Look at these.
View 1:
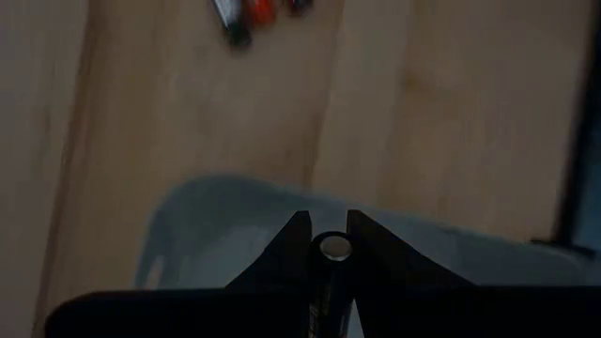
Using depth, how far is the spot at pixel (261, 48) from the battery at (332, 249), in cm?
14.1 cm
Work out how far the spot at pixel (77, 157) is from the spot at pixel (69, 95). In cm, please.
3.4 cm
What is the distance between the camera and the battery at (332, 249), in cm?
8.3 cm
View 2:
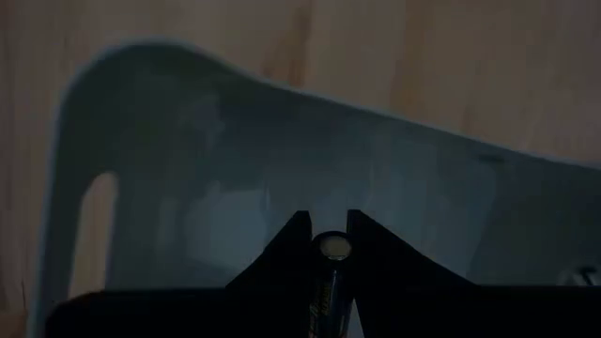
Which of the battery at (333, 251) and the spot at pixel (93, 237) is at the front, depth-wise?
the battery at (333, 251)
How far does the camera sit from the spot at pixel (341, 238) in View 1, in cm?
8.5 cm
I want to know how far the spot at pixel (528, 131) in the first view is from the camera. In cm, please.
22.4 cm
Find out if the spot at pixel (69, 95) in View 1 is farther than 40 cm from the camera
no
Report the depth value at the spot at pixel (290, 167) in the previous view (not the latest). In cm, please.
18.9 cm
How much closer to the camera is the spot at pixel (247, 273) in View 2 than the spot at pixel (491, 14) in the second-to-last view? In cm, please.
14.9 cm
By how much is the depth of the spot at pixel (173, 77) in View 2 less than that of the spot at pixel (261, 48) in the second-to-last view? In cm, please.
3.7 cm
